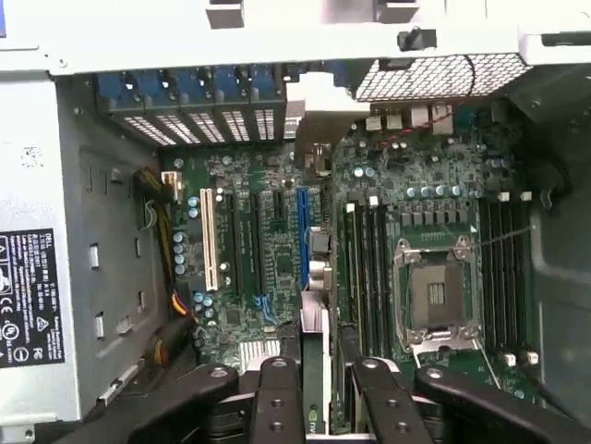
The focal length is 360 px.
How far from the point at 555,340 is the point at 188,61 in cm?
35.3

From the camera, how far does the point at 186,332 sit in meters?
0.296

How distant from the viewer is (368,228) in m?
0.318

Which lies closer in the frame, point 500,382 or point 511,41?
point 511,41

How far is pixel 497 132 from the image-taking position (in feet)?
1.075

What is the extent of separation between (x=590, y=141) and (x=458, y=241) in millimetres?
121

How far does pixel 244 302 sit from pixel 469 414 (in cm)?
24.4

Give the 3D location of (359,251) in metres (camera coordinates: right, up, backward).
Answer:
(0.057, -0.021, -0.318)

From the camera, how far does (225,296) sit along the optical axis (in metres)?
0.315

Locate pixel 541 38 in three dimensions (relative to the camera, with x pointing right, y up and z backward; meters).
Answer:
(0.132, 0.100, -0.192)

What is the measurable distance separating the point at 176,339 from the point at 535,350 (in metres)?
0.311

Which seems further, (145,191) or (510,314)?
(510,314)

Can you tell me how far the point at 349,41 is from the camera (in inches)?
6.74

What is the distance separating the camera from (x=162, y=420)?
0.269ft

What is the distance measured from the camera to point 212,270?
30.3 centimetres

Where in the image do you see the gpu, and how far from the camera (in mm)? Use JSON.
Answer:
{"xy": [317, 369], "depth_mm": 138}

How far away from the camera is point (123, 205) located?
0.788ft

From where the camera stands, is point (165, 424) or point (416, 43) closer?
point (165, 424)
